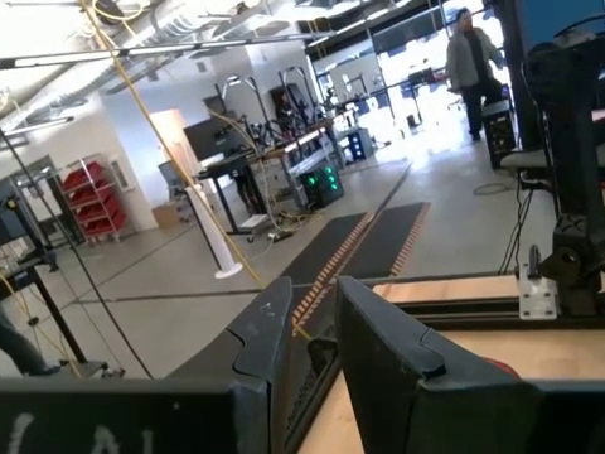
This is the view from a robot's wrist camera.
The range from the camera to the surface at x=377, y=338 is 0.07 metres.
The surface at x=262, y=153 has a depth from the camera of 4.86 metres.
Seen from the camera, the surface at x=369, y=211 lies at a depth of 4.30 metres.
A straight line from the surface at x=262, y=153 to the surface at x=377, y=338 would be 4.90 metres long.
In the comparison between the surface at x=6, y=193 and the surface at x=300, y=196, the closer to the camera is the surface at x=6, y=193.
